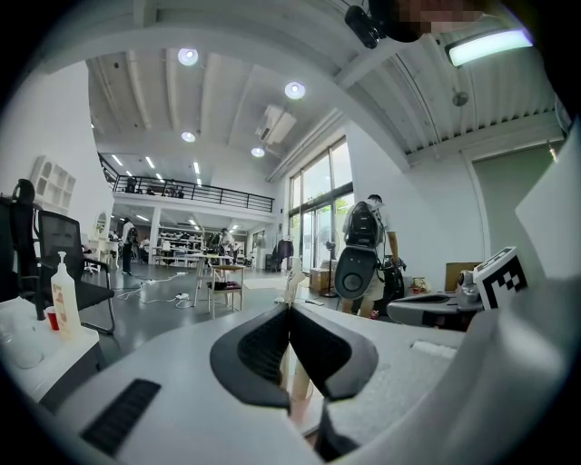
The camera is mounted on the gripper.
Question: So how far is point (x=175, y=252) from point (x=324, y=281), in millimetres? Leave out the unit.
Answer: 5029

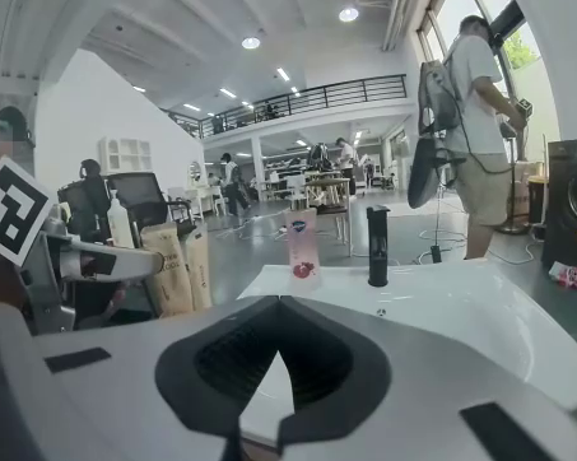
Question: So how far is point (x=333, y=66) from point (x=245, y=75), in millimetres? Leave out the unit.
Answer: 2801

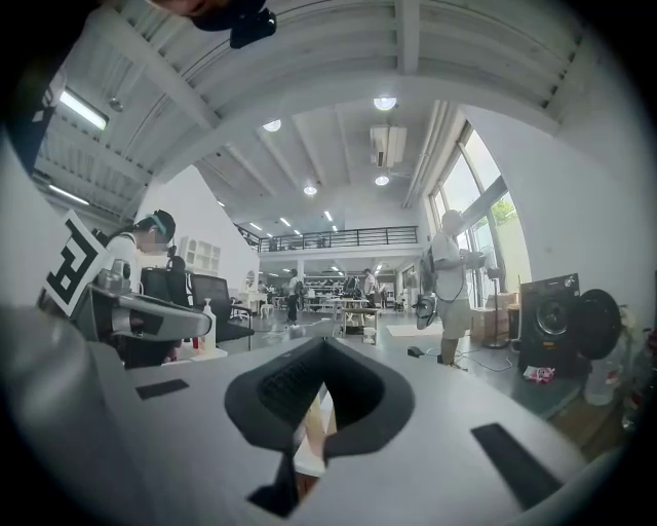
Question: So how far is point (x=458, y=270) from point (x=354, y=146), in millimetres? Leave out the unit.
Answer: 4854

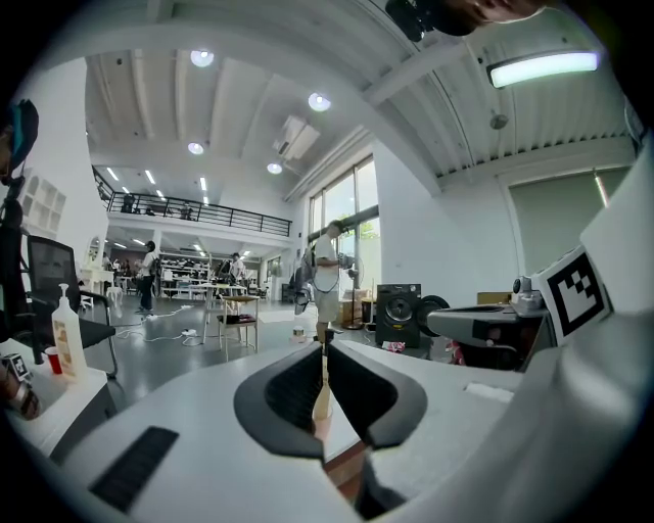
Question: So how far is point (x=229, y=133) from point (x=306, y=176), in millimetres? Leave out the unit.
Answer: 2894

